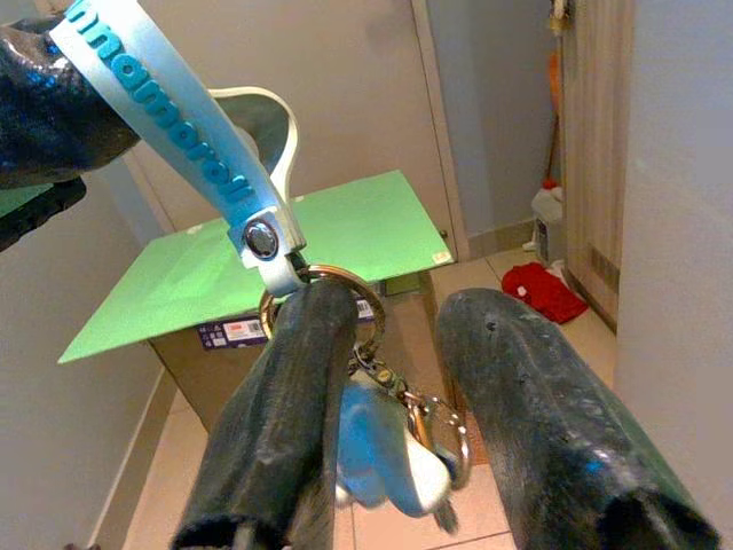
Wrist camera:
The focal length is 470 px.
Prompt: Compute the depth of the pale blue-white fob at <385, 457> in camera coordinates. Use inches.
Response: 4.1 inches

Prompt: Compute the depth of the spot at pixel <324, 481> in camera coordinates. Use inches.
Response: 2.4 inches

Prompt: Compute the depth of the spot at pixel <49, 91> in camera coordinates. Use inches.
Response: 3.4 inches

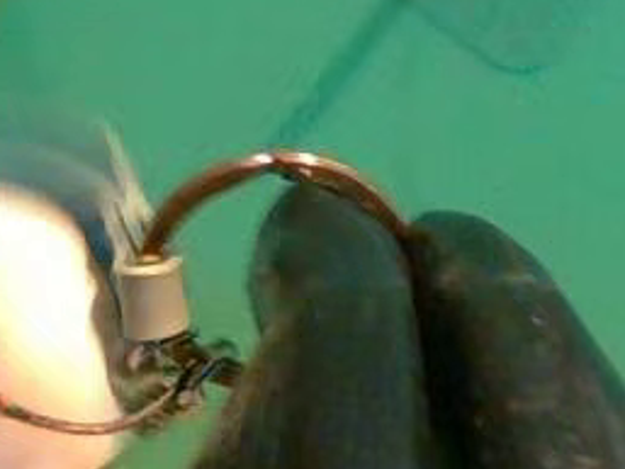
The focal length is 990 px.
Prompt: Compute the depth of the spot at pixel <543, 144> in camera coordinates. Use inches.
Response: 8.0 inches

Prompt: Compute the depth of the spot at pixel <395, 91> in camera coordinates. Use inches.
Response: 8.5 inches

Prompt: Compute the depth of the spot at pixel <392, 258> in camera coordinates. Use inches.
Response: 3.3 inches

